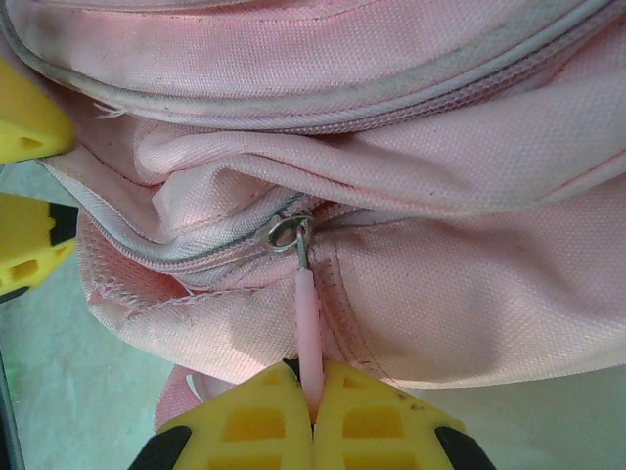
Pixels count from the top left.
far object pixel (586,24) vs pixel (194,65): pixel (194,65)
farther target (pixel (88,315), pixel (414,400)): pixel (88,315)
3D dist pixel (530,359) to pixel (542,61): 6.2 centimetres
